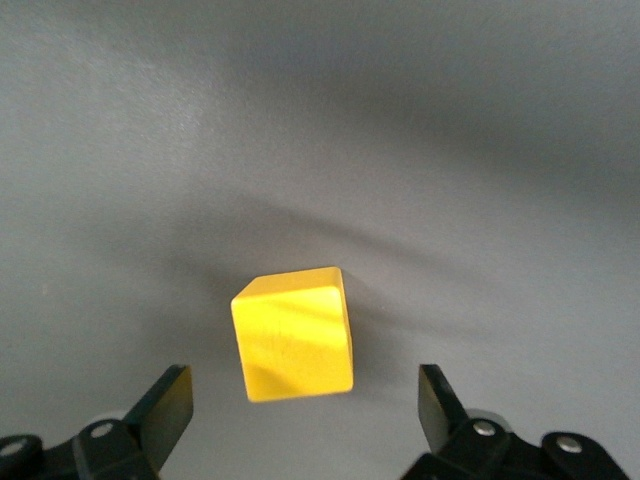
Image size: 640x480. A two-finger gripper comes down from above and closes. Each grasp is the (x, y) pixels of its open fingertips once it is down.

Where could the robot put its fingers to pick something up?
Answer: [[232, 332], [368, 316]]

